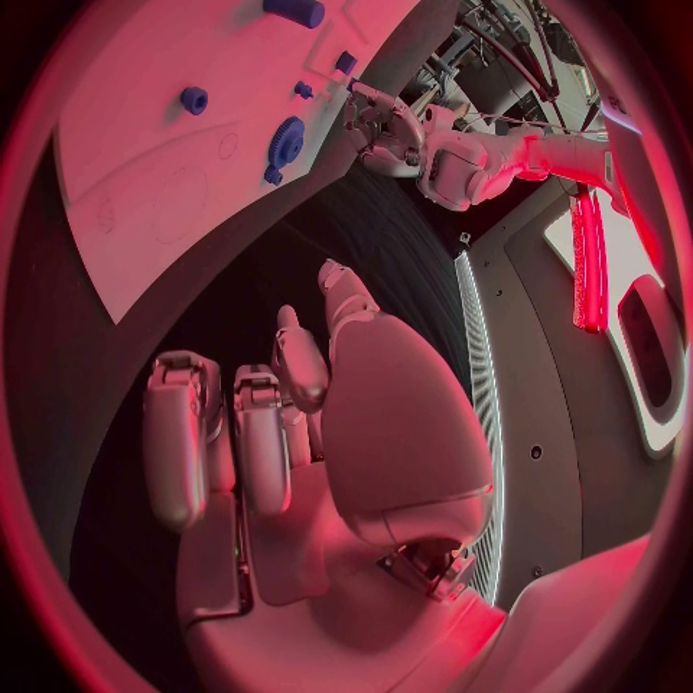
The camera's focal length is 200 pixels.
Calculate the distance from the spot at 243,220 to the spot at 182,205.
[1] 24 cm [2] 17 cm
Answer: 2
Is the spot at 243,220 or is the spot at 182,205 the farther one from the camera?
[1] the spot at 243,220 [2] the spot at 182,205
Answer: 1
Report the depth value at the spot at 308,152.
[1] 29 cm [2] 18 cm
Answer: 1
Need to know if the spot at 494,311 is further from the camera than the spot at 240,241.
[1] Yes [2] No
Answer: 1
